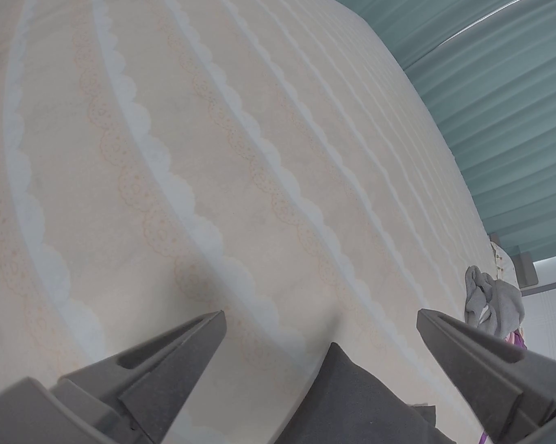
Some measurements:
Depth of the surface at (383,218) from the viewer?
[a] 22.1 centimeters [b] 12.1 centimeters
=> [a]
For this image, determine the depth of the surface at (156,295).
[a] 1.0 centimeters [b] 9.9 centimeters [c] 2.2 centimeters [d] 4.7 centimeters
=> [b]
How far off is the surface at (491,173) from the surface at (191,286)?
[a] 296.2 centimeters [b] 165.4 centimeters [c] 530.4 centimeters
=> [b]
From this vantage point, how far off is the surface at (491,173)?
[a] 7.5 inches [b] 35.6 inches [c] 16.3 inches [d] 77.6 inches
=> [b]
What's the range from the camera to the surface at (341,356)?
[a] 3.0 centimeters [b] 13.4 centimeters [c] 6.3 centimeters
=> [b]
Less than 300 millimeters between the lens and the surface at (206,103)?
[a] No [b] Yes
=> [b]
